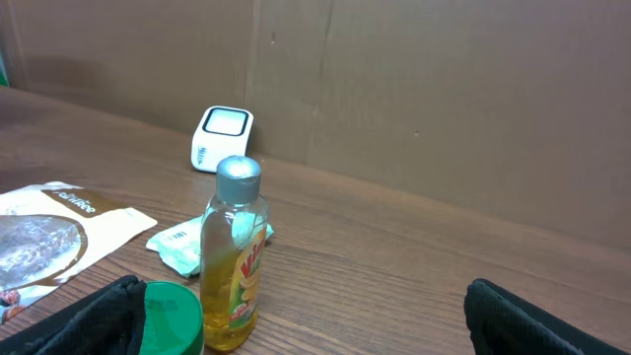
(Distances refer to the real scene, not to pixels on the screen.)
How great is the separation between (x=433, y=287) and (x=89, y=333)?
15.06 inches

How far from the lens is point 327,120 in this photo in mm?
617

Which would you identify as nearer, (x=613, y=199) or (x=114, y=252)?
(x=114, y=252)

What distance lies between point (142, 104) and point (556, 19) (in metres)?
0.795

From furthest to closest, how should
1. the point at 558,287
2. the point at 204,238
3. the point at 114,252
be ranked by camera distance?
the point at 558,287 → the point at 114,252 → the point at 204,238

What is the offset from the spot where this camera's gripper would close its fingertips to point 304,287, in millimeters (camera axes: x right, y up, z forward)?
(-9, -87, 255)

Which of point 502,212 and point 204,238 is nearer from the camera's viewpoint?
point 204,238

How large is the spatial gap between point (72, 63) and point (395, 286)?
852 mm

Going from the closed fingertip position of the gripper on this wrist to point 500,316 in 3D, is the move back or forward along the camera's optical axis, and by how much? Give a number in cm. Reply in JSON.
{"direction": "back", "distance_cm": 1.7}

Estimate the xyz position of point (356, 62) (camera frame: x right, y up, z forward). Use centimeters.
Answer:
(7.8, 20.0, 56.4)

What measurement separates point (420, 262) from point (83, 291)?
380 mm

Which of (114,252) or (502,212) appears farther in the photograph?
(502,212)

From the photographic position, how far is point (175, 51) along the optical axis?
655 mm

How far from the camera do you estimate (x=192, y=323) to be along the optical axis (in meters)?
0.195

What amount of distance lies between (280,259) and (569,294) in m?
0.380

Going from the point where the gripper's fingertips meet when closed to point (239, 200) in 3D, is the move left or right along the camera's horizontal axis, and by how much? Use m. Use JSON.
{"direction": "left", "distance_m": 0.051}

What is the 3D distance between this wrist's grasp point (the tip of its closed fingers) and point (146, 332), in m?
0.144

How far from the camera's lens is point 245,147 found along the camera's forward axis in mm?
543

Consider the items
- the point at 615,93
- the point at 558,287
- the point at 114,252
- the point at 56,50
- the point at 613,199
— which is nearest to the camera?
the point at 114,252

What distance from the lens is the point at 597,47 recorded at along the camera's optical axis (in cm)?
46.6

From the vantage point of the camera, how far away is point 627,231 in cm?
54.4

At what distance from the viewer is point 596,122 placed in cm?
49.9

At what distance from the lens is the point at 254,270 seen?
24.8 cm

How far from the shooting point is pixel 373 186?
2.018 ft

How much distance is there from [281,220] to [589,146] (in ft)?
1.668

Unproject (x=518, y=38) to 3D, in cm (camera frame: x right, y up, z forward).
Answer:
(31.6, 21.1, 48.8)

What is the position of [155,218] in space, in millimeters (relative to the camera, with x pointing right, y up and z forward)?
(-205, -56, 416)
